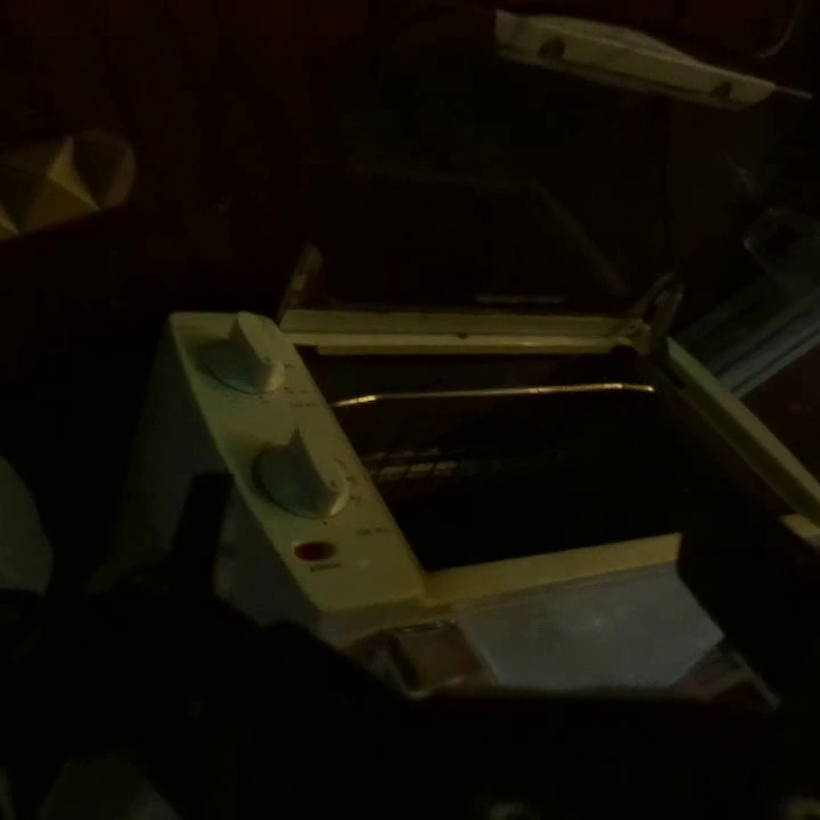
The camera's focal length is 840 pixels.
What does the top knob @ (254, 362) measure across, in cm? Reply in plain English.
For the top knob @ (254, 362), the width is 3.5 centimeters.
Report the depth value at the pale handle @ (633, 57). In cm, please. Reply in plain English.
The distance between the lens and the pale handle @ (633, 57) is 38.4 centimeters.
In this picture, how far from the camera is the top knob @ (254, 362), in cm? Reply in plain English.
The top knob @ (254, 362) is at a depth of 38.6 centimeters.
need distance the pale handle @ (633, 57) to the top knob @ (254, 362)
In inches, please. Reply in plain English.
The distance from the pale handle @ (633, 57) to the top knob @ (254, 362) is 8.8 inches.
